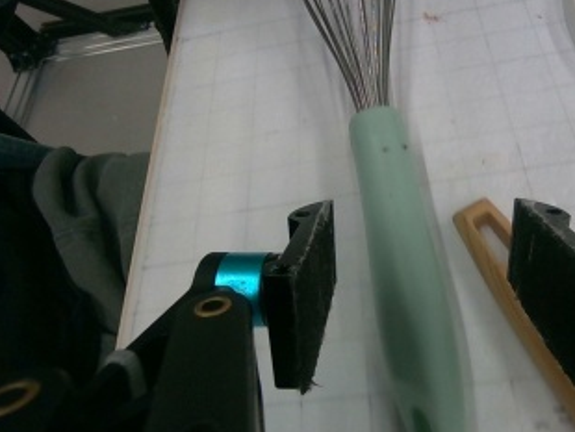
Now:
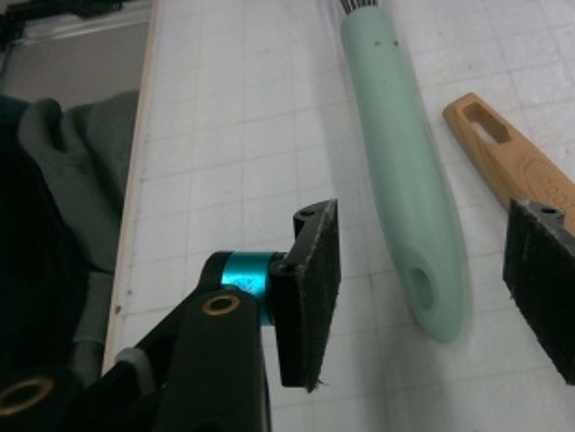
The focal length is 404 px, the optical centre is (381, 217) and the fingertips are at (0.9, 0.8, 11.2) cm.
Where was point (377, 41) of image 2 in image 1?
[386, 147]
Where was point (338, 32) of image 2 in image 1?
[347, 121]
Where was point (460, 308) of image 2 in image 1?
out of view
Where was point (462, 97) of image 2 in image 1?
[474, 203]
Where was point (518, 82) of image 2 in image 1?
[533, 182]
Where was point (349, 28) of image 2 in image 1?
[358, 127]
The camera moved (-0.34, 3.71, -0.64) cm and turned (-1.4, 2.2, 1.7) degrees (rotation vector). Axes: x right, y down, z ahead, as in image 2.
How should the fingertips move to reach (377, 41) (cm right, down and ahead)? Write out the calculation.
Match in image 1: (386, 147)
Lens distortion: small
Without the rotation = (386, 147) rotated by (1.4, -2.2, -1.7) degrees = (368, 137)
Disparity in y = 137 − 41 = 96 px
Pixels from centre = 137 − 217 = -80 px
Depth = (focal length × move down − pixels from centre × move ahead) / disparity = (404 × 3.71 − (-80) × (-0.64)) / 96 = (1498.84 − 51.2) / 96 = 1447.64 / 96 = 15.1 cm
Right of the camera = (x − centre x) × depth / focal length = (377 − 381) × 15.1 / 404 = -0.1 cm
Down from the camera = (y − centre y) × depth / focal length = (41 − 217) × 15.1 / 404 = -6.6 cm
From the fingertips = (right, down, depth) − fingertips = (-0.1, -6.6, 15.1) − (0.9, 0.8, 11.2) = (-1.0, -7.4, 3.9) cm
Between the fingers? no
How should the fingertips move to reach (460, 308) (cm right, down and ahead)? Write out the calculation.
Match in image 1: out of view, so can't triangulate
Estimated depth ≈ 12.7 cm
Right of the camera = (x − centre x) × depth / focal length = (460 − 381) × 12.7 / 404 = 2.5 cm
Down from the camera = (y − centre y) × depth / focal length = (308 − 217) × 12.7 / 404 = 2.9 cm
From the fingertips = (right, down, depth) − fingertips = (2.5, 2.9, 12.7) − (0.9, 0.8, 11.2) = (1.6, 2.1, 1.5) cm
Between the fingers? no
